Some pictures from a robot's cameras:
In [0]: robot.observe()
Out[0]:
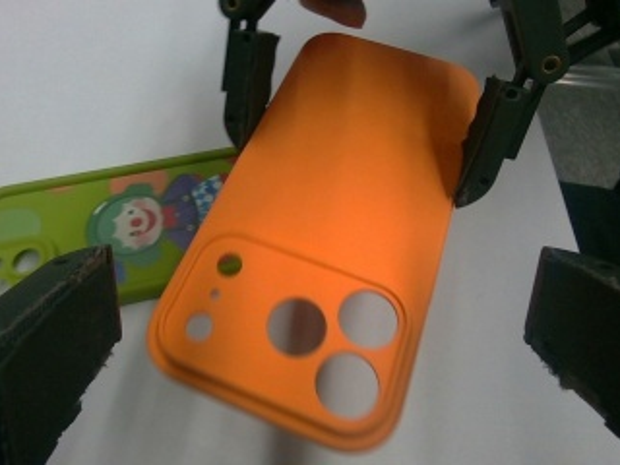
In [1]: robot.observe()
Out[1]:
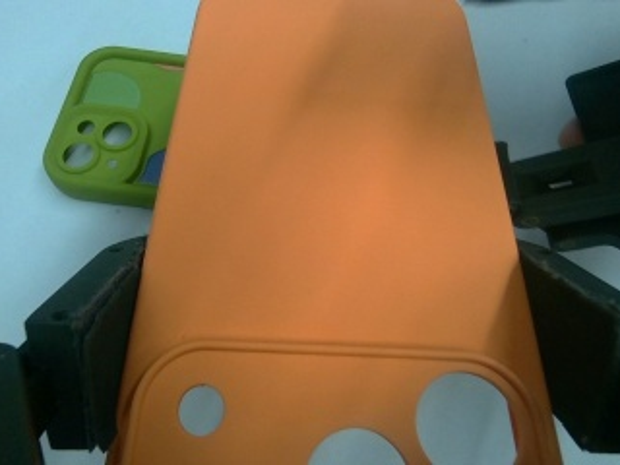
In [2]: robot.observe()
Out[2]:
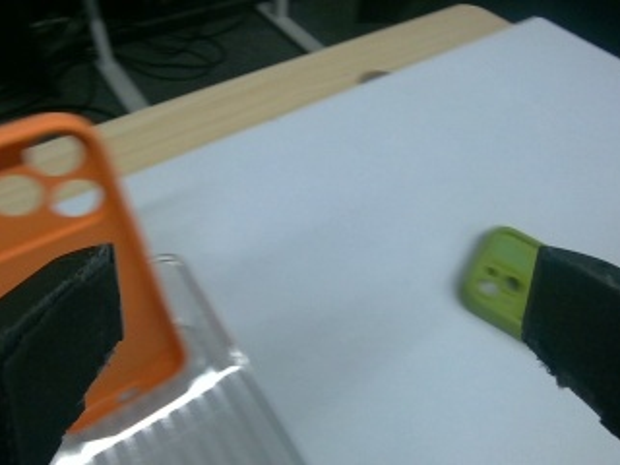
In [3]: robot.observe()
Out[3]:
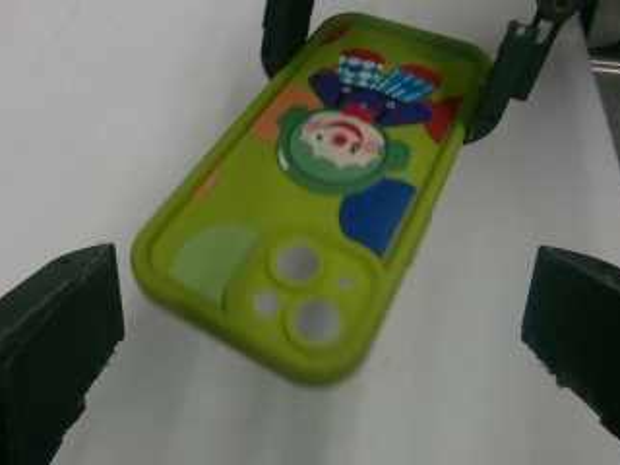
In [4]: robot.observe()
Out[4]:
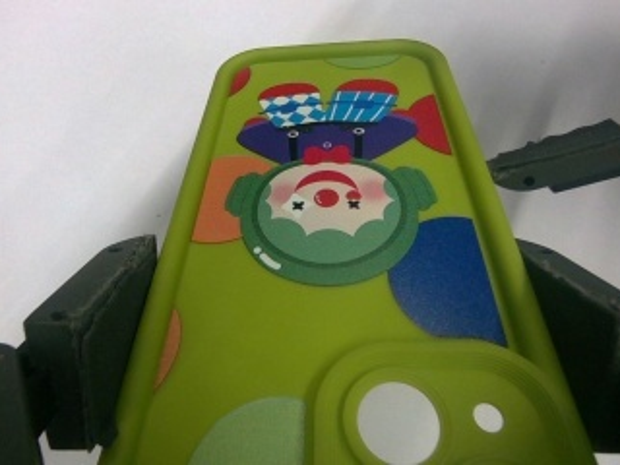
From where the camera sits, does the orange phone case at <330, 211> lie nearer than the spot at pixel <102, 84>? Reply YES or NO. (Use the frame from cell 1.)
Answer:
YES
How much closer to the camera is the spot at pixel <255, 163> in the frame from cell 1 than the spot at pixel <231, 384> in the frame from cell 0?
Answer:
29 millimetres
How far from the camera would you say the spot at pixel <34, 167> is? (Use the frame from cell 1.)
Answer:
179 millimetres
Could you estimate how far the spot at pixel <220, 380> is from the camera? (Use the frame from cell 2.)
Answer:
235 millimetres
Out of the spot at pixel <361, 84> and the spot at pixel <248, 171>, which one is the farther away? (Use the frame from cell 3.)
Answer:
The spot at pixel <361, 84>
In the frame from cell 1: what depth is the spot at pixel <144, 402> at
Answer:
64 millimetres
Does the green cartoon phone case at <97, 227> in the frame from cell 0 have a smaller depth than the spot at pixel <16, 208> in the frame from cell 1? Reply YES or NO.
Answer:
NO
